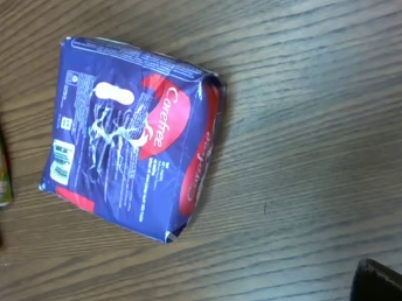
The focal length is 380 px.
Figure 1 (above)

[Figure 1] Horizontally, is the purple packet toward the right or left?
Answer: Left
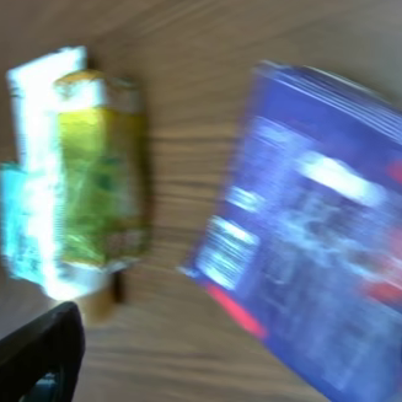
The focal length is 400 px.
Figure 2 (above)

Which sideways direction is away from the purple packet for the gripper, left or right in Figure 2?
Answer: Left
